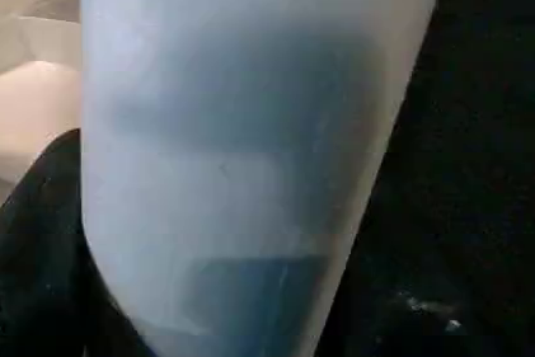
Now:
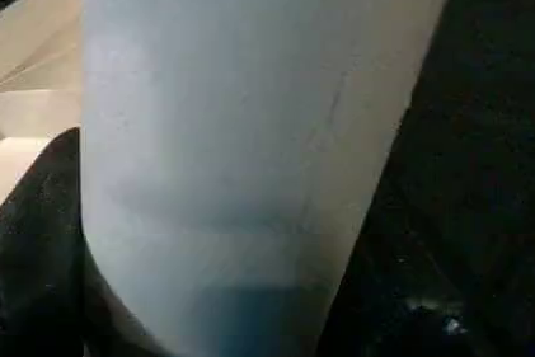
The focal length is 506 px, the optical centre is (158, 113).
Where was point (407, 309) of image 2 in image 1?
on the gripper
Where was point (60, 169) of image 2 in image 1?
on the gripper
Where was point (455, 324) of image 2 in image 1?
on the gripper
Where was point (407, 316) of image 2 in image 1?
on the gripper
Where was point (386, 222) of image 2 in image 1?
on the gripper
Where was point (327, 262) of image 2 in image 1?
on the gripper
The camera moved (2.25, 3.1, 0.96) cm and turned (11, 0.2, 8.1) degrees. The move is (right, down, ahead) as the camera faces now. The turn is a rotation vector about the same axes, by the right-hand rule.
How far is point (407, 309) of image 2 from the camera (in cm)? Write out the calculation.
Same point in image 1: it moves with the camera, so can't triangulate
Depth ≈ 6.0 cm
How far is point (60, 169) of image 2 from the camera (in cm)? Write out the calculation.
Same point in image 1: it moves with the camera, so can't triangulate
Depth ≈ 8.0 cm
